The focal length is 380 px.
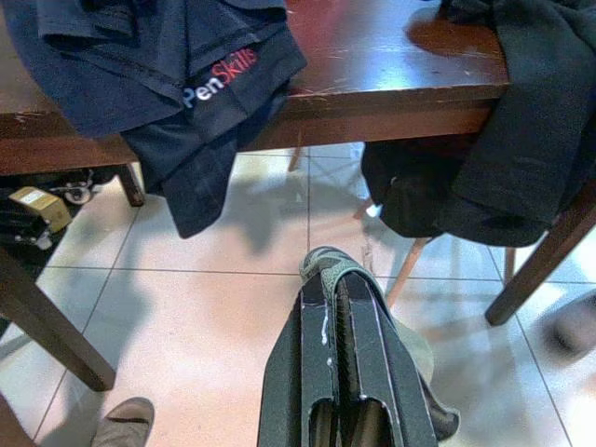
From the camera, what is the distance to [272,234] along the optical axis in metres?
1.072

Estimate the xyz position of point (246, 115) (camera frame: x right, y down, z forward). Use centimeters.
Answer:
(-4.7, -9.7, 32.7)

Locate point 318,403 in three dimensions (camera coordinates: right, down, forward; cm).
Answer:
(0.3, 3.2, 6.5)

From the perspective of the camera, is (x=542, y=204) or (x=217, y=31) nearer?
(x=217, y=31)

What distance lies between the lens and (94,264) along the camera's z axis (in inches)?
38.85

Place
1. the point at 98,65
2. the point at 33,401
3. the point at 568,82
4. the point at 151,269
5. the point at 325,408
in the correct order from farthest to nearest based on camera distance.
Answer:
the point at 151,269
the point at 33,401
the point at 568,82
the point at 98,65
the point at 325,408

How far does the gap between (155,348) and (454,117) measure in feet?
2.516

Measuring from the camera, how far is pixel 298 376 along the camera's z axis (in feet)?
0.232

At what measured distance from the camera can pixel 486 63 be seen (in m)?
0.435

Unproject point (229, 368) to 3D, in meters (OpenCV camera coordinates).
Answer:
(-0.153, 0.314, 0.810)

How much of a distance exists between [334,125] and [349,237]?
67.7 cm

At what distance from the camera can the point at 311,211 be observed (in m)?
1.134

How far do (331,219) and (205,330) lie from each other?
0.478 metres

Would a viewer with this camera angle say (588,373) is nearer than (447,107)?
No

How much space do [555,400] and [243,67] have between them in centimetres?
90.6

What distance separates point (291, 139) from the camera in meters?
0.417

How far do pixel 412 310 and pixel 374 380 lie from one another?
35.52 inches

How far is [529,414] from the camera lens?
761 millimetres

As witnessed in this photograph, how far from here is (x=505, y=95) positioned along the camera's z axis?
408 millimetres

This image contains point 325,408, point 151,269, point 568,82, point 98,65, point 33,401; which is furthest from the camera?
point 151,269

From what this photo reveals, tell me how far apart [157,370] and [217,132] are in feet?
2.176

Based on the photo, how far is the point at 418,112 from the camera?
417 mm

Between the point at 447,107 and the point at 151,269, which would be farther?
the point at 151,269
